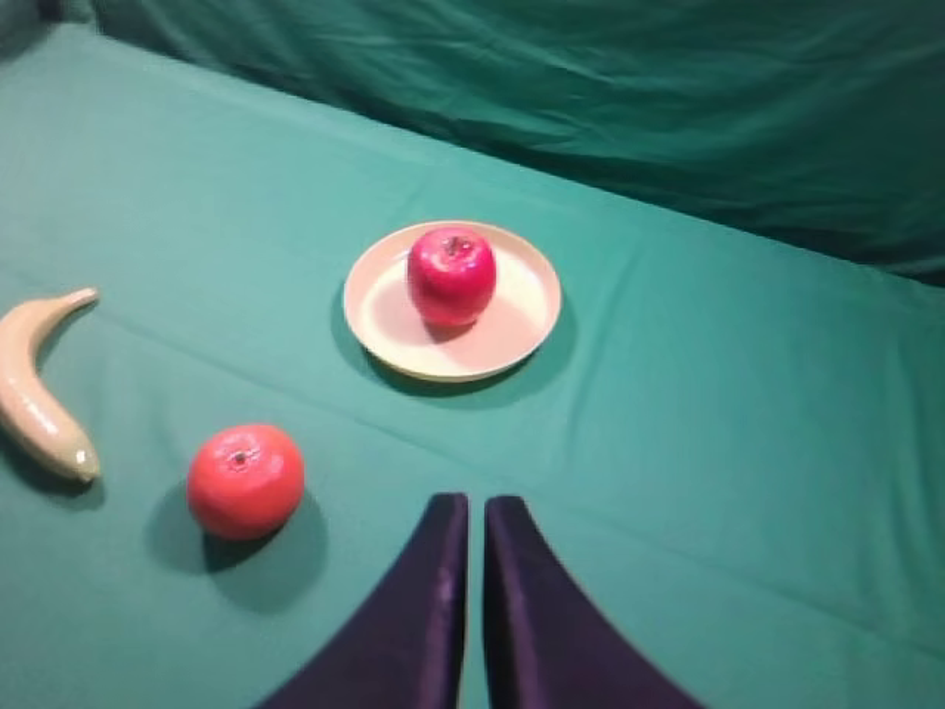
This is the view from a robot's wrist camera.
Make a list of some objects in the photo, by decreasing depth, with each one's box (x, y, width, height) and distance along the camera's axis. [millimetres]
pink plate: [344, 220, 217, 163]; 638 mm
red apple: [406, 226, 90, 102]; 576 mm
yellow banana: [0, 288, 100, 194]; 523 mm
red apple: [186, 424, 118, 117]; 467 mm

